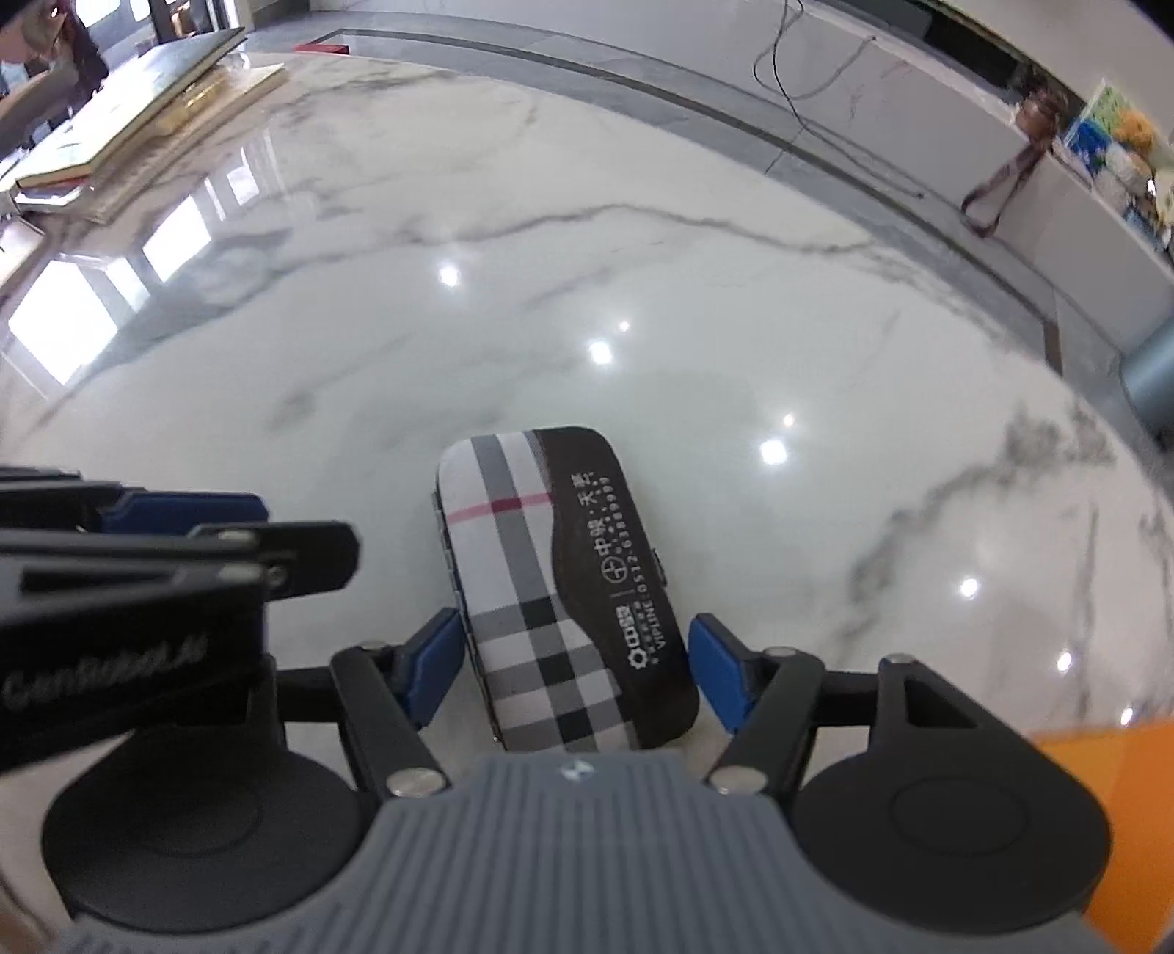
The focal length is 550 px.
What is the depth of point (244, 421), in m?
0.19
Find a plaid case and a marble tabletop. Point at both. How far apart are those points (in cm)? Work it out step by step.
Plaid case: at (558, 588), depth ≈ 13.6 cm
Marble tabletop: at (661, 309), depth ≈ 22.7 cm
Gap in the image plane ≈ 11.1 cm
Depth gap = 22.7 - 13.6 = 9.1 cm
Distance = √(gap in the image plane² + depth gap²) = √(11.1² + 9.1²) = 14.4 cm
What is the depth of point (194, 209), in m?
0.25
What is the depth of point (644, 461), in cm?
19.7
